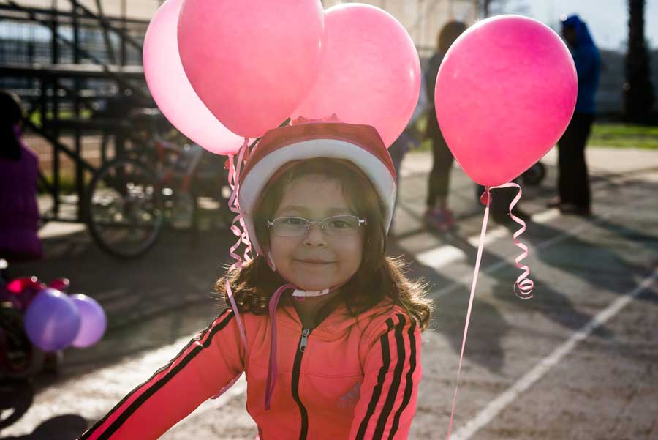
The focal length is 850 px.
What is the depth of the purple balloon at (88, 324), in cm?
455.5
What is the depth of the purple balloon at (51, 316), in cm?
423.4
